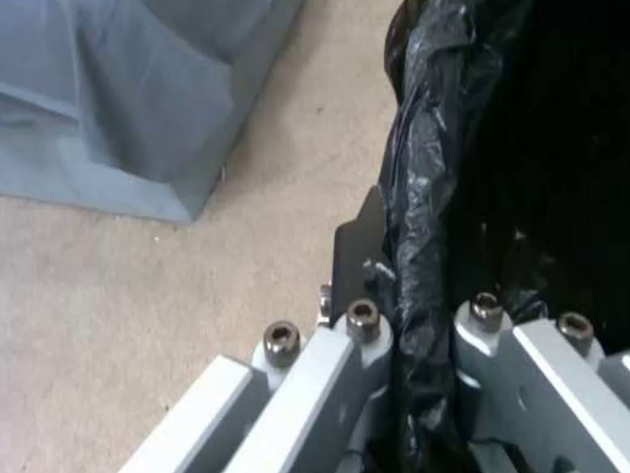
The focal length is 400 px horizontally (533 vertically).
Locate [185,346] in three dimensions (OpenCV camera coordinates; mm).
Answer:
(-163, 104, 525)

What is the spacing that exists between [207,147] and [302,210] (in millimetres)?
164

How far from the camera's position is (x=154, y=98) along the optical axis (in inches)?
18.07

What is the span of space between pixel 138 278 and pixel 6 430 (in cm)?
20.6

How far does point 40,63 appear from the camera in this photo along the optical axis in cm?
44.9

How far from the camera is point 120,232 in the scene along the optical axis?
0.671 m

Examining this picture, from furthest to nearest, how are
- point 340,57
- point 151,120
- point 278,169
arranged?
1. point 340,57
2. point 278,169
3. point 151,120

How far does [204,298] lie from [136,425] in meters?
0.136

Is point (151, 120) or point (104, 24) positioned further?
point (151, 120)

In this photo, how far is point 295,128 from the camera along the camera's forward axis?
65.8 centimetres

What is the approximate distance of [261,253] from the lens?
0.557 m

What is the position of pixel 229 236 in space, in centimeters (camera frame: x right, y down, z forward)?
(-12.2, -0.1, 59.3)

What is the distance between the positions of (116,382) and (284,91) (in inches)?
16.95

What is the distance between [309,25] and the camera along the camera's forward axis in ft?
2.608

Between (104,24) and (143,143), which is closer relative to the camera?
(104,24)

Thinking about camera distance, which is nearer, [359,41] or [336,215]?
[336,215]

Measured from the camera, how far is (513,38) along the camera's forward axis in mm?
124

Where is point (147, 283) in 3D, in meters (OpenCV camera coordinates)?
(-0.241, 0.051, 0.599)

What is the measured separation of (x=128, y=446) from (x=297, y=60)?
1.763ft

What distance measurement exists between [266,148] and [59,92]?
0.935 ft

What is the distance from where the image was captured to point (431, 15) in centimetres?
11.2

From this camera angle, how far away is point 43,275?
67.7 cm

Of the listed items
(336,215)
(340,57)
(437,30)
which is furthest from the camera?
(340,57)
